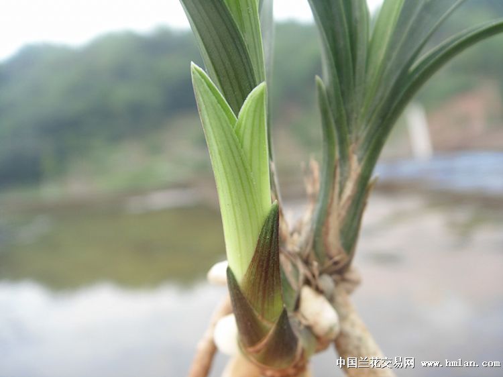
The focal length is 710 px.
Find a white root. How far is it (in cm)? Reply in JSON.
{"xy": [318, 314], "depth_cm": 12.2}
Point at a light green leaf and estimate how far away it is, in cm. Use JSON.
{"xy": [229, 175], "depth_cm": 10.4}
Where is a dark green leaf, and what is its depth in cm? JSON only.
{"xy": [324, 173], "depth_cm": 12.6}
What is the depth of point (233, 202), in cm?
10.6
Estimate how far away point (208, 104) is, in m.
0.10
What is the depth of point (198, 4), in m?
0.10
